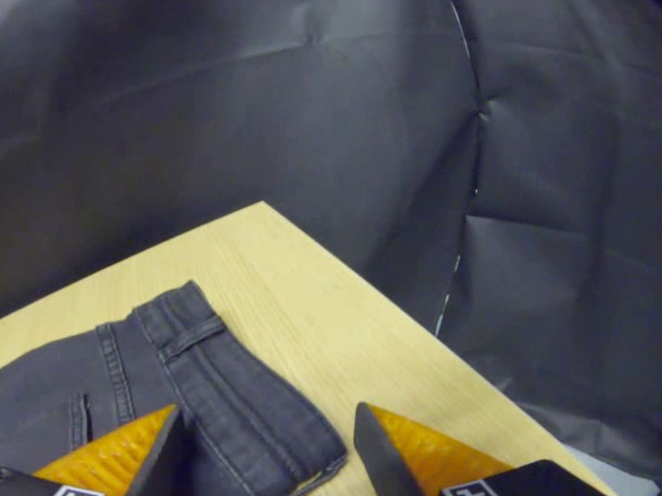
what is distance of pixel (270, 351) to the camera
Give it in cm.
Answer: 19.0 cm
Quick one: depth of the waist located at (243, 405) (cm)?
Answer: 14.3 cm
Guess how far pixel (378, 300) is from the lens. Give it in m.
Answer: 0.219 m
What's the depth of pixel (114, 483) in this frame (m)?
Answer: 0.063 m
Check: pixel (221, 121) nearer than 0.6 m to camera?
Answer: yep
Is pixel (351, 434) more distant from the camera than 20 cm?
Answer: nope
